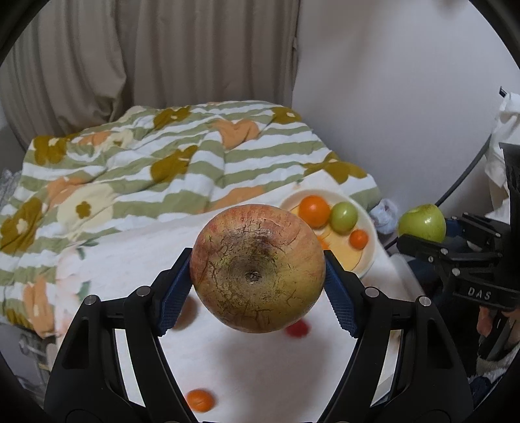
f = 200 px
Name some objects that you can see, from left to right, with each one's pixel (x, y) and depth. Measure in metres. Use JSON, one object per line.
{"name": "brown round fruit", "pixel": [188, 312], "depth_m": 0.244}
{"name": "orange fruit", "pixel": [313, 210], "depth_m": 0.334}
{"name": "green round fruit", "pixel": [344, 216], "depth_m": 0.329}
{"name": "orange fruit", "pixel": [358, 238], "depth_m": 0.318}
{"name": "white plate", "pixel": [364, 222], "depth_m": 0.349}

